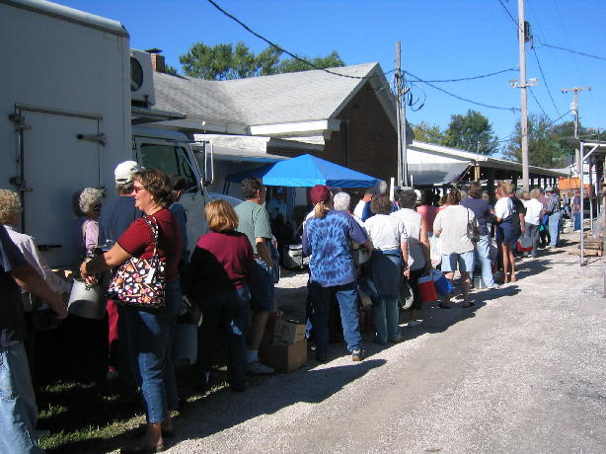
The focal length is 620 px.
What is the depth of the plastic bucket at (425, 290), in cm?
860.2
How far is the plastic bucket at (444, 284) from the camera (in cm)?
929.7
